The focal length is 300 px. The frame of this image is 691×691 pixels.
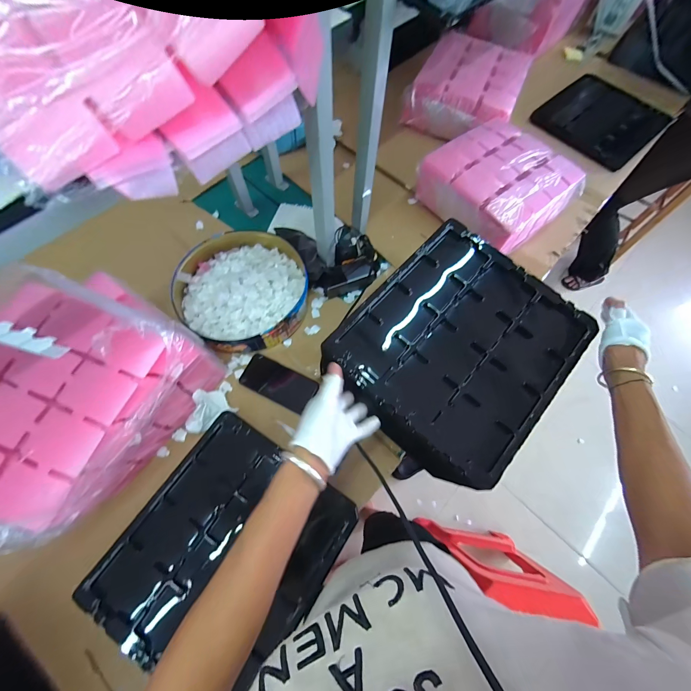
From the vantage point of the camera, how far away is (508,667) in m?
0.19

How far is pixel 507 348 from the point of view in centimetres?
51.7

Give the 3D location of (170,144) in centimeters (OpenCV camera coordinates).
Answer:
(-17.5, -20.2, 30.3)

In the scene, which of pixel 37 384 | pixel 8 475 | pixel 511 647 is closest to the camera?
pixel 511 647

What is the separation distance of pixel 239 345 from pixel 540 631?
624 mm

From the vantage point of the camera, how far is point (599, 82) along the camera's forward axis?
3.469 ft

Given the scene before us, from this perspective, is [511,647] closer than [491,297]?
Yes

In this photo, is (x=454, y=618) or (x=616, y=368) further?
(x=616, y=368)

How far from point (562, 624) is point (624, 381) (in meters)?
0.37

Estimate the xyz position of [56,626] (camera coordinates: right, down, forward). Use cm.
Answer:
(-49.3, 47.9, 51.5)

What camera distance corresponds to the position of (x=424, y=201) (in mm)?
828

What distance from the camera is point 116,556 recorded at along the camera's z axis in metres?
0.52

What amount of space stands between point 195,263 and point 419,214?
60.7cm

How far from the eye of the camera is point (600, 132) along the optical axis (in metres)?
0.97

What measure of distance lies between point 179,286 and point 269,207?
0.36m

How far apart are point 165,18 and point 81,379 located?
0.49 meters

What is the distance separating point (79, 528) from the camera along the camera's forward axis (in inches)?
21.68

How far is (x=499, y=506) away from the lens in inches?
56.17

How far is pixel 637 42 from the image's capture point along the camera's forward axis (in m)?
1.07

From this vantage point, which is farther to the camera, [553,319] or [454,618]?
[553,319]

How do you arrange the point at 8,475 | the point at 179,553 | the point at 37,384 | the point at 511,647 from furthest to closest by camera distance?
the point at 179,553 > the point at 37,384 > the point at 8,475 > the point at 511,647

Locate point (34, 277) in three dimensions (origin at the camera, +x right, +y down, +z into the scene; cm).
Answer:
(-52.3, -11.4, 50.8)

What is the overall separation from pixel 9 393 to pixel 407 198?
950mm
